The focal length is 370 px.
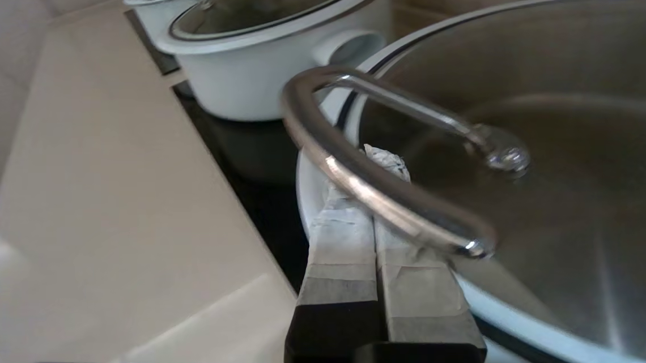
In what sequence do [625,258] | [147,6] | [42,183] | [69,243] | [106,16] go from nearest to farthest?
[625,258], [69,243], [42,183], [147,6], [106,16]

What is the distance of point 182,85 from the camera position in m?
0.657

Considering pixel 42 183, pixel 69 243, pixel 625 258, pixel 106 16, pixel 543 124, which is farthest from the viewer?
pixel 106 16

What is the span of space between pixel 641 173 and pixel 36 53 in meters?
1.733

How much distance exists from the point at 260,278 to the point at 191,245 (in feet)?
0.296

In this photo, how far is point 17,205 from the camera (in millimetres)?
480

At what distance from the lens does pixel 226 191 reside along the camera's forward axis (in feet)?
1.324

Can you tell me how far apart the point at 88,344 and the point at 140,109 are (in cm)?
42.5

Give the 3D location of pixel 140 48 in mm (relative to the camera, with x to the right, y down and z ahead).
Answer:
(-431, -314, 873)

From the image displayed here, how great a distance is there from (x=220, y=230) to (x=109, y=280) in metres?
0.109

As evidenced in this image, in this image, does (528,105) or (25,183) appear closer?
(528,105)

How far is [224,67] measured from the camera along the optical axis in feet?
1.417

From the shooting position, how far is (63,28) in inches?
48.45

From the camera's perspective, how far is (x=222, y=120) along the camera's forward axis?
0.526m

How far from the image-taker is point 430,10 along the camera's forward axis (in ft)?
1.950

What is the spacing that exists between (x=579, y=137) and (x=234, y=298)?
1.023ft

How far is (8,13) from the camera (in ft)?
4.146

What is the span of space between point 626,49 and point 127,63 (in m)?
0.873

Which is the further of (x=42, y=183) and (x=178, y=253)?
(x=42, y=183)

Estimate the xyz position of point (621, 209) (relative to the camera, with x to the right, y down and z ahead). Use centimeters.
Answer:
(20.9, 2.0, 24.4)

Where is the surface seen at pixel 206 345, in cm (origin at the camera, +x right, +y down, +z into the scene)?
(-8.6, 12.1, 27.2)

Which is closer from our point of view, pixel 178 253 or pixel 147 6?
pixel 178 253

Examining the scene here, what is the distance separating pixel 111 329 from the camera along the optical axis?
11.95 inches
